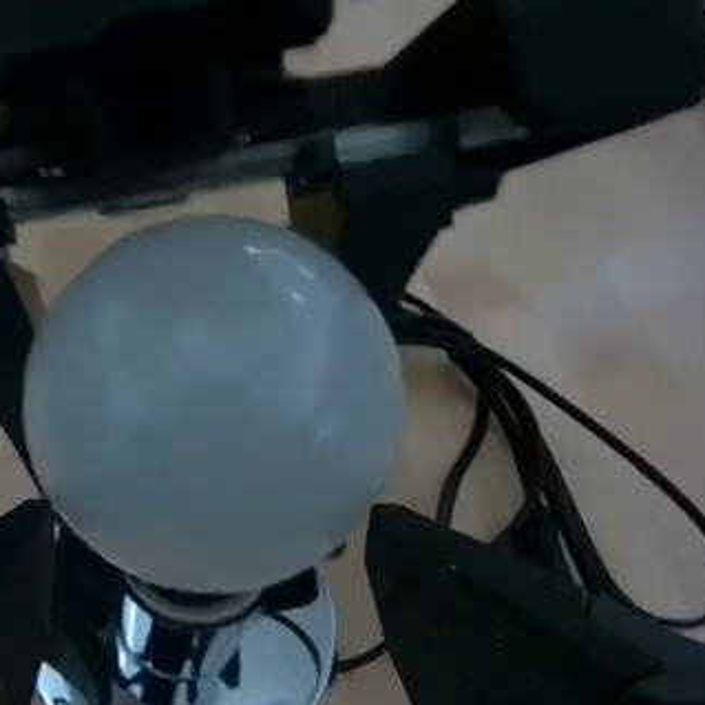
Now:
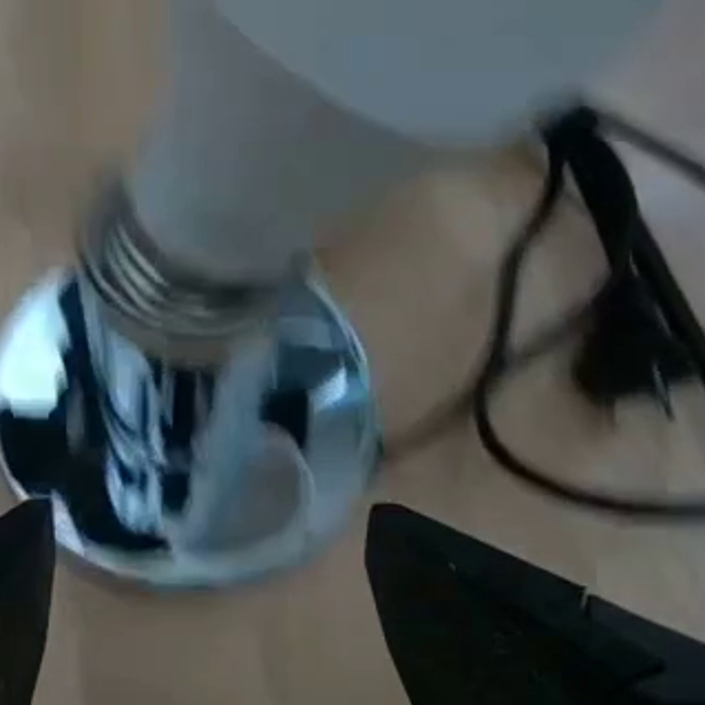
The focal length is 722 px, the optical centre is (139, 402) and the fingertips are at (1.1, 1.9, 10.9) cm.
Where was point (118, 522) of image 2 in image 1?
out of view
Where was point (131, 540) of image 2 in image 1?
out of view
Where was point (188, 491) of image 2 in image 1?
[175, 698]
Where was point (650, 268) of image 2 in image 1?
[555, 498]
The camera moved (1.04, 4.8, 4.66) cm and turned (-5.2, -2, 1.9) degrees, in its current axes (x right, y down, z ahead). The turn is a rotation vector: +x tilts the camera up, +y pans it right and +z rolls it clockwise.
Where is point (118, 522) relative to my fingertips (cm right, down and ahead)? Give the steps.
Match in image 1: out of view, so can't triangulate
Estimated depth ≈ 18.0 cm
Right of the camera = (x - centre x) × depth / focal length = (118 - 139) × 18.0 / 722 = -0.5 cm
Down from the camera = (y - centre y) × depth / focal length = (522 - 402) × 18.0 / 722 = 3.0 cm
Offset = (right, down, depth) - fingertips = (-0.5, 3.0, 18.0) - (1.1, 1.9, 10.9) = (-1.6, 1.1, 7.1) cm
If I closed now, would that point be between the fingertips? no
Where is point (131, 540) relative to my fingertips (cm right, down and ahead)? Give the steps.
Match in image 1: out of view, so can't triangulate
Estimated depth ≈ 17.9 cm
Right of the camera = (x - centre x) × depth / focal length = (131 - 139) × 17.9 / 722 = -0.2 cm
Down from the camera = (y - centre y) × depth / focal length = (540 - 402) × 17.9 / 722 = 3.4 cm
Offset = (right, down, depth) - fingertips = (-0.2, 3.4, 17.9) - (1.1, 1.9, 10.9) = (-1.3, 1.5, 7.0) cm
If I closed now, would that point be between the fingertips? no
